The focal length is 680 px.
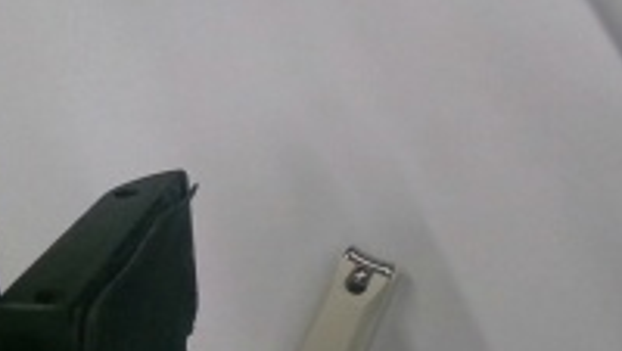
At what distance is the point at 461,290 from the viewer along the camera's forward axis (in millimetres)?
148

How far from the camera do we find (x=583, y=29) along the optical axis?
162 mm

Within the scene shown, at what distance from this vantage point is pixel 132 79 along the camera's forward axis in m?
0.17

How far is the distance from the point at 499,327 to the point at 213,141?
0.260 ft

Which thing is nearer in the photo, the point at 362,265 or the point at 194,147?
the point at 362,265

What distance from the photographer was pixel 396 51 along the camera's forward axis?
0.17 metres

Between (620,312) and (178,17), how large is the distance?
12.8 centimetres

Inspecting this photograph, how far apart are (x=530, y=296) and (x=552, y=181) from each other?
27 millimetres

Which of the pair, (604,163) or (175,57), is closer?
(604,163)

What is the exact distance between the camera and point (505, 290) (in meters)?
0.15

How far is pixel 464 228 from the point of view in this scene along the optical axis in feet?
0.50

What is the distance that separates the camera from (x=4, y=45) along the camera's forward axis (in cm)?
18.1

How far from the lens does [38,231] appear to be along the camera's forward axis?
16.4cm

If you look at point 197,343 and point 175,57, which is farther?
point 175,57

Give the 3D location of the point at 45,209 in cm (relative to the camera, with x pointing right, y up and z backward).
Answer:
(-6.3, -0.8, -16.6)

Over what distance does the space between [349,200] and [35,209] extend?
0.07 metres

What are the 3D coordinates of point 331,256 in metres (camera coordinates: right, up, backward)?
(0.005, -0.018, -0.154)

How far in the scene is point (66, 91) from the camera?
6.86 inches

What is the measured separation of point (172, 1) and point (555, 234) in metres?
0.11

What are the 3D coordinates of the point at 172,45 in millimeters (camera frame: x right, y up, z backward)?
(-35, 33, -174)
